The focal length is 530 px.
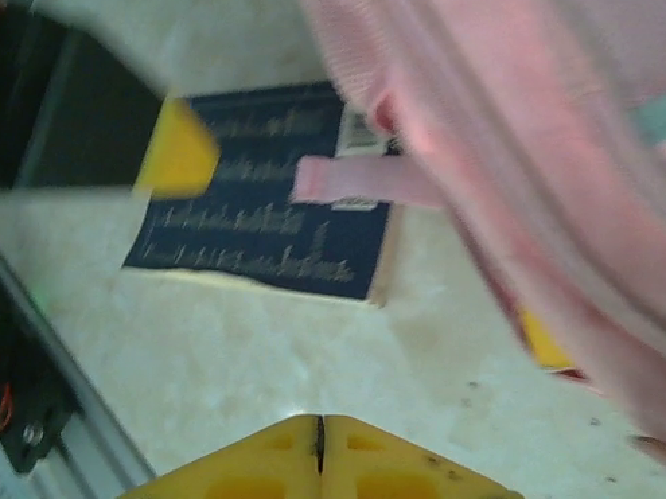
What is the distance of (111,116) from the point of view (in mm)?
168

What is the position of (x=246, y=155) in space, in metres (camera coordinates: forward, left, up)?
(0.331, 0.054, 0.059)

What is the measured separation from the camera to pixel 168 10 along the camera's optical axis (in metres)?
0.417

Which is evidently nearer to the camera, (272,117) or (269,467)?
(269,467)

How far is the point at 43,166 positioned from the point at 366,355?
0.570 ft

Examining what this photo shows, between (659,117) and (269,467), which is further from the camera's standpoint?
(659,117)

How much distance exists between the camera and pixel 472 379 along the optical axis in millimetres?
244

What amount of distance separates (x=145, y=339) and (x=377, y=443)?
0.300 metres

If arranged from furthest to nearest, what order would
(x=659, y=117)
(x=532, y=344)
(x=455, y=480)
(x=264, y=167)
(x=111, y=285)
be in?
1. (x=111, y=285)
2. (x=264, y=167)
3. (x=532, y=344)
4. (x=659, y=117)
5. (x=455, y=480)

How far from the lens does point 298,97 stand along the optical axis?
12.62 inches

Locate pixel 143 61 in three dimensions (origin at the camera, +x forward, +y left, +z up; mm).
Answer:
(418, 153, 151)

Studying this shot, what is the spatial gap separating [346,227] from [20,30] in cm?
16.8

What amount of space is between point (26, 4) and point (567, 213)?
18.2cm

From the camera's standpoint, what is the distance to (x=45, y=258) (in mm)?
423

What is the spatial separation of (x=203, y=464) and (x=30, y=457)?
371 mm

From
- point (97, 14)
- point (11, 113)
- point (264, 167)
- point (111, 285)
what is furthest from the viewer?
point (97, 14)

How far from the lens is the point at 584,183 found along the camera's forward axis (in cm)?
14.6

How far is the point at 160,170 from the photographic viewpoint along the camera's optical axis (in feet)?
0.590

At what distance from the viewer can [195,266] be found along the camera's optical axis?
0.326m

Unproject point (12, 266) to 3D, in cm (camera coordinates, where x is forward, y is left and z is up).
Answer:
(44.3, 27.4, -1.5)

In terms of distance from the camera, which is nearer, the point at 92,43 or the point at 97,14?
the point at 92,43

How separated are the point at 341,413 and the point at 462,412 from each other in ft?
0.204

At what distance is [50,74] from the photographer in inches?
6.38
